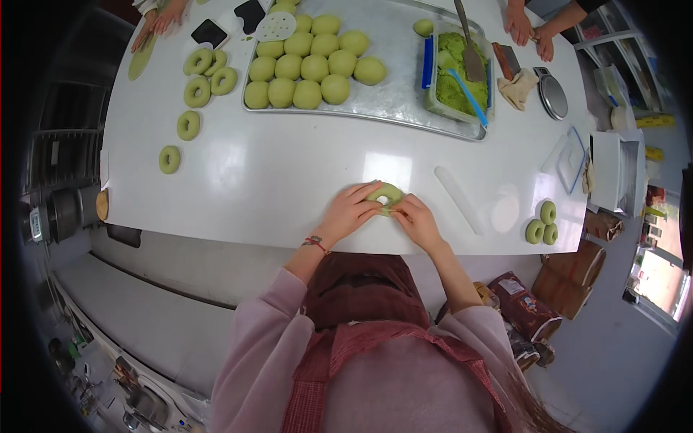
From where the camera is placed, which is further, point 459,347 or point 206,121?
point 206,121

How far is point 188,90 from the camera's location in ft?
1.18

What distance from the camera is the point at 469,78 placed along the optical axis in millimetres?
367

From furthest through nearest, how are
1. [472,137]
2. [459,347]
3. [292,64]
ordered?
1. [472,137]
2. [292,64]
3. [459,347]

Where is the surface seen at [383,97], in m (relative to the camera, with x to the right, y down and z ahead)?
(0.056, -0.278, 0.451)

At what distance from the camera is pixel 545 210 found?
0.53m

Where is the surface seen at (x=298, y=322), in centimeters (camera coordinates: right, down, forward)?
(-9.0, 15.4, 29.7)

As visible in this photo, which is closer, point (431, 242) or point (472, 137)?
point (431, 242)

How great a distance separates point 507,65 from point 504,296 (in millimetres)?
1439

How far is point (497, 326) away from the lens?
0.975 feet

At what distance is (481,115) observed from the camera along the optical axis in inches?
15.10

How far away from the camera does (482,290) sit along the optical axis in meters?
1.37

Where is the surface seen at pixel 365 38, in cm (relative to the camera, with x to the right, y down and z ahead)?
(1.5, -40.9, 37.9)

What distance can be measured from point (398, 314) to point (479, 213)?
32.9 cm

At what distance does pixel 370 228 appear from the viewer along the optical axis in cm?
50.8

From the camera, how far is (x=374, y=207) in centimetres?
46.5

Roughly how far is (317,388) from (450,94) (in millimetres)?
562

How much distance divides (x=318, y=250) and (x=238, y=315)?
19.4 centimetres

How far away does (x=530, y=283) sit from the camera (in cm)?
156.3

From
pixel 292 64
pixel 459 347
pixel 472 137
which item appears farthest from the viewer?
pixel 472 137

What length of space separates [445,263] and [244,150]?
50.3cm

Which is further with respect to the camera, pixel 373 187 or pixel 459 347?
pixel 373 187

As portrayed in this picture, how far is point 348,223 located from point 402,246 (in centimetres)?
16.6
